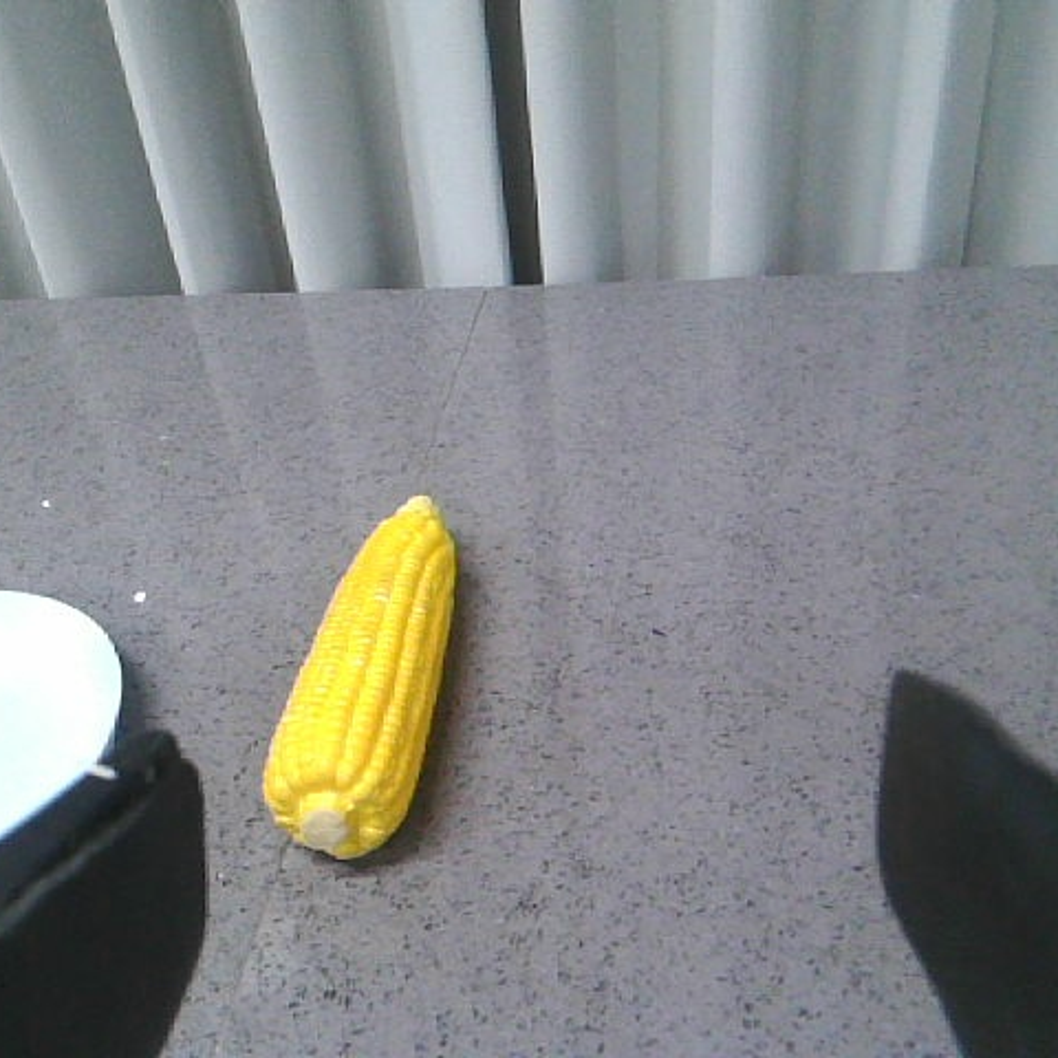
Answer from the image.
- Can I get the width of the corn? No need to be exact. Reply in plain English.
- The corn is approximately 47 mm in width.
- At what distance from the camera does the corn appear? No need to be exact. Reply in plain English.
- The depth of the corn is 347 mm.
